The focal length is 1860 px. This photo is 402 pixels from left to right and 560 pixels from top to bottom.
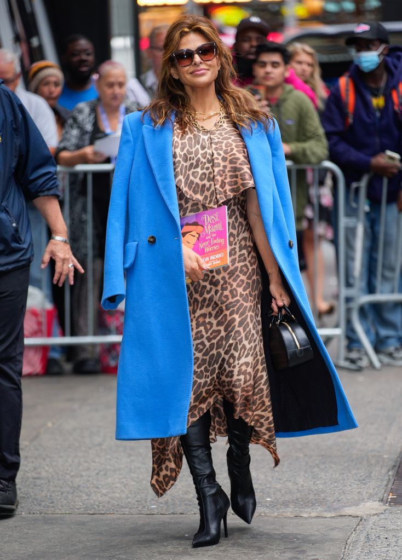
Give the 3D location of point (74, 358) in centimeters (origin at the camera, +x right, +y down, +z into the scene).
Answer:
(-96, 59, 1407)

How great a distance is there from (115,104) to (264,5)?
46.1 feet

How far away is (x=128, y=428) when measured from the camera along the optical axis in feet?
23.2

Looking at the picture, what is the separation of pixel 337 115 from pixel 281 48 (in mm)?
764

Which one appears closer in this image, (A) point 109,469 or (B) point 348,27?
(A) point 109,469

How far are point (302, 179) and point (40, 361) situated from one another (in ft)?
7.70

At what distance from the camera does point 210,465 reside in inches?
285

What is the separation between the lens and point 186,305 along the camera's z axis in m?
7.04

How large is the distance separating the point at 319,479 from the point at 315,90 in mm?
7569

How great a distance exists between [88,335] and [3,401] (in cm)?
543

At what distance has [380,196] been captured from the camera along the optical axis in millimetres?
13662

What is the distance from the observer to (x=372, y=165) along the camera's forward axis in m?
13.3

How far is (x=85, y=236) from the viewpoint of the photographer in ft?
44.4

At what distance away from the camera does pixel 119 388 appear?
7190 mm

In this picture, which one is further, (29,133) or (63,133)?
(63,133)

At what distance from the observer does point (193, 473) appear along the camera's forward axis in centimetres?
721

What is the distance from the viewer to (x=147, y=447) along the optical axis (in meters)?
10.1

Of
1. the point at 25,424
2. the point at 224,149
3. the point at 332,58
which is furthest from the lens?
the point at 332,58

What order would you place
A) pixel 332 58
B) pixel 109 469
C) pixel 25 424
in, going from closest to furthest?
pixel 109 469, pixel 25 424, pixel 332 58

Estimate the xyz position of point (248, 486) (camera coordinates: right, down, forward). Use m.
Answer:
(0.19, 0.83, 7.45)

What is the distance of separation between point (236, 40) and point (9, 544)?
7338 mm

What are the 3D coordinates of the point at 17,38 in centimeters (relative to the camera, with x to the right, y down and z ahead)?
(-174, -228, 1755)

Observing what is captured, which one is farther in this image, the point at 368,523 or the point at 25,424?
the point at 25,424
